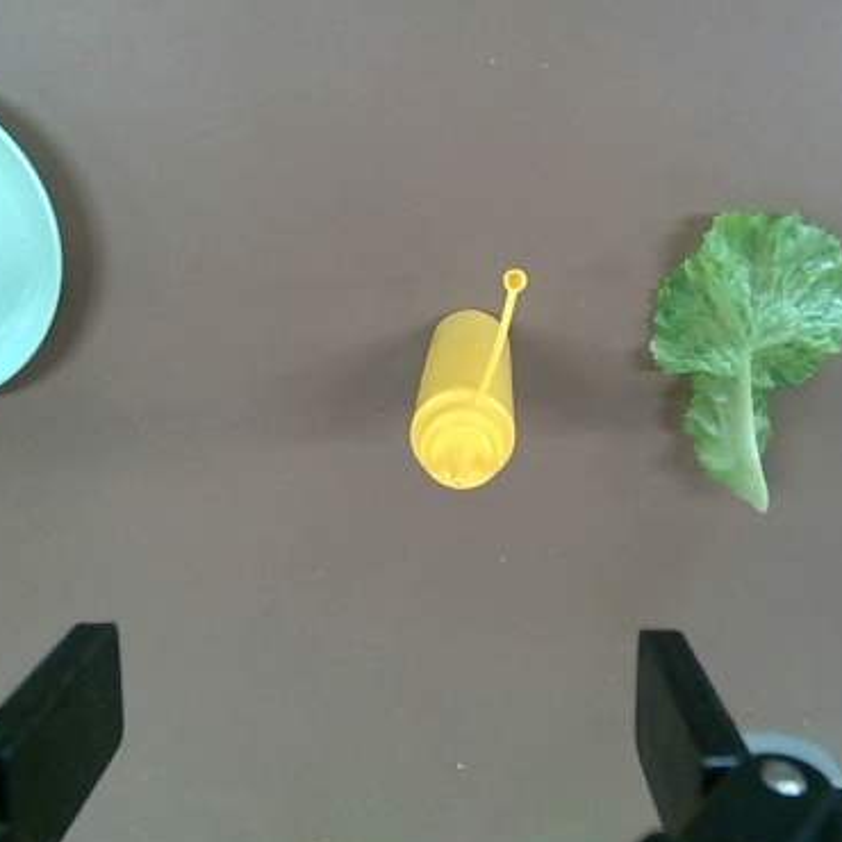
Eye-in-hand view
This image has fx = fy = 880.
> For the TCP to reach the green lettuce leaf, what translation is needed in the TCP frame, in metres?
Right 0.197 m, up 0.036 m, forward 0.343 m.
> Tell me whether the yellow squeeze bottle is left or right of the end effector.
Right.
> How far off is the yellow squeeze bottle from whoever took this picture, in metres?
Roughly 0.389 m.
